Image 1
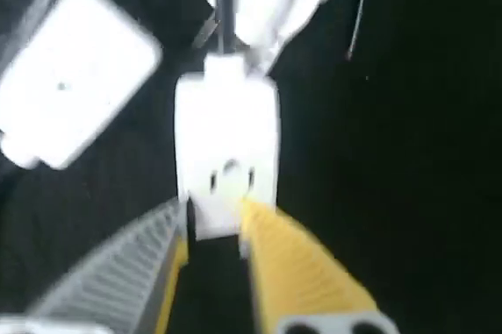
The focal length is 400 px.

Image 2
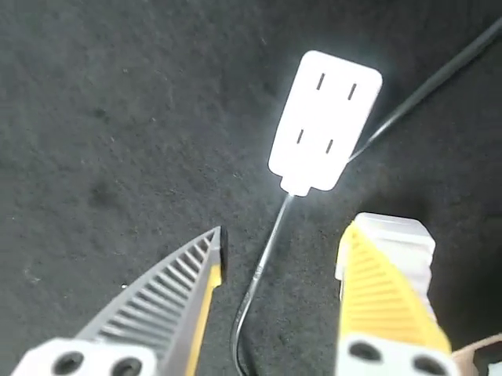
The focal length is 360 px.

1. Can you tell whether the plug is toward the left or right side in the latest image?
right
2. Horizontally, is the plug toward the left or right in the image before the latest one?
left
